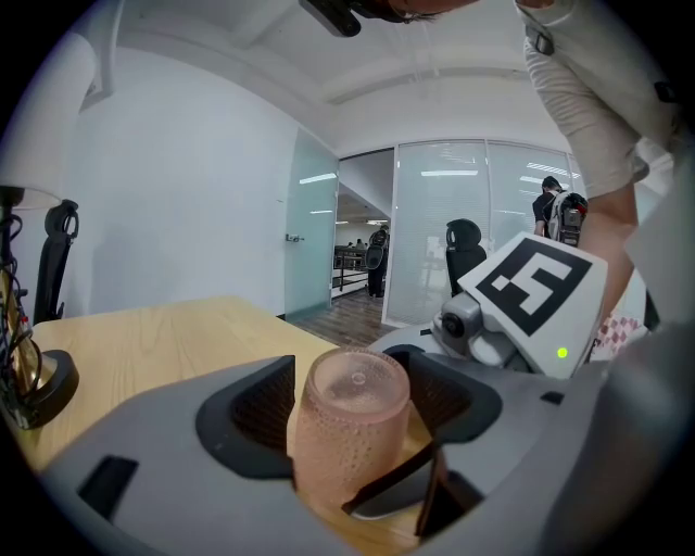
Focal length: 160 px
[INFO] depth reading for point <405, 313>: 1.97 m
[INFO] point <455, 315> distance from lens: 0.09 m
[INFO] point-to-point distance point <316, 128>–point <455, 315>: 2.70 m
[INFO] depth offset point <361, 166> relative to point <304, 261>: 0.55 m
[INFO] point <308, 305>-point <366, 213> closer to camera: point <308, 305>
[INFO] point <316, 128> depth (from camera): 1.76 m
